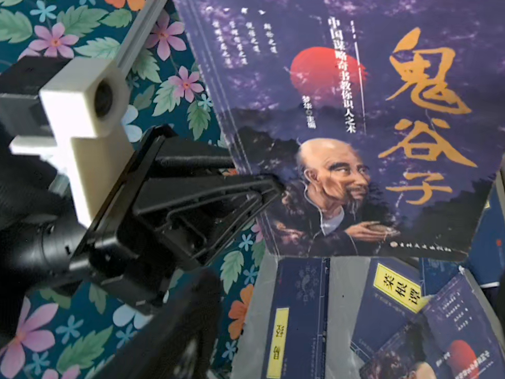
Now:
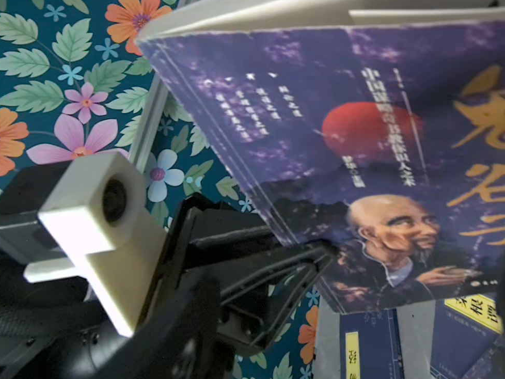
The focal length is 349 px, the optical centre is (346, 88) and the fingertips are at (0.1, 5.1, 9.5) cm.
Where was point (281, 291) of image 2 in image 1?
[227, 218]
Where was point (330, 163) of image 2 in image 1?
[292, 100]
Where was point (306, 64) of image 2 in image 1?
[289, 6]
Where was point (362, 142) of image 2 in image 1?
[320, 85]
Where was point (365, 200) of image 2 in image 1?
[314, 142]
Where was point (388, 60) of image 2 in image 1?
[347, 12]
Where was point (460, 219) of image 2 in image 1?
[387, 172]
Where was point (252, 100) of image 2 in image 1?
[241, 32]
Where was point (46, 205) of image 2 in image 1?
[47, 85]
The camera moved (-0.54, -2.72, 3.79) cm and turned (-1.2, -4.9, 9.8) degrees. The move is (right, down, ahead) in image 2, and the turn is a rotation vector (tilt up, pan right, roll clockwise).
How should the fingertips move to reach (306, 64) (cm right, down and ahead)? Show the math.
Match in image 1: (289, 6)
Lens distortion: small, but non-square pixels can throw off triangulation
Depth ≈ 9.5 cm
Right of the camera = (x − centre x) × depth ÷ focal length = (306 − 346) × 9.5 ÷ 349 = -1.1 cm
Down from the camera = (y − centre y) × depth ÷ focal length = (64 − 88) × 9.5 ÷ 349 = -0.7 cm
Offset = (right, down, depth) − fingertips = (-1.1, -0.7, 9.5) − (0.1, 5.1, 9.5) = (-1.2, -5.8, 0.0) cm
If I closed now, would that point be between the fingertips? no
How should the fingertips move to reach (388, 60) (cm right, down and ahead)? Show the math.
Match in image 1: (347, 12)
Lens distortion: small, but non-square pixels can throw off triangulation
Depth ≈ 8.9 cm
Right of the camera = (x − centre x) × depth ÷ focal length = (388 − 346) × 8.9 ÷ 349 = 1.1 cm
Down from the camera = (y − centre y) × depth ÷ focal length = (60 − 88) × 8.9 ÷ 349 = -0.7 cm
Offset = (right, down, depth) − fingertips = (1.1, -0.7, 8.9) − (0.1, 5.1, 9.5) = (1.0, -5.8, -0.6) cm
If I closed now, would that point be between the fingertips? no
